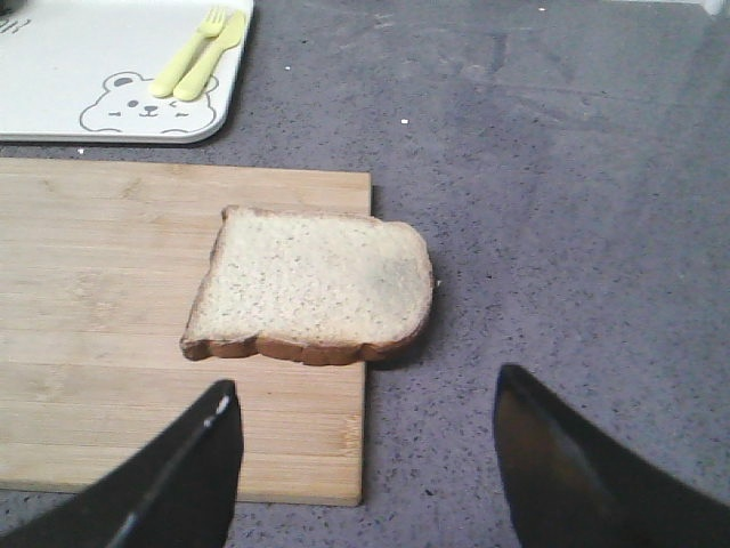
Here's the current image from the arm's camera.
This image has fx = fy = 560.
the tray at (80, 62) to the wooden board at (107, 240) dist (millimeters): 258
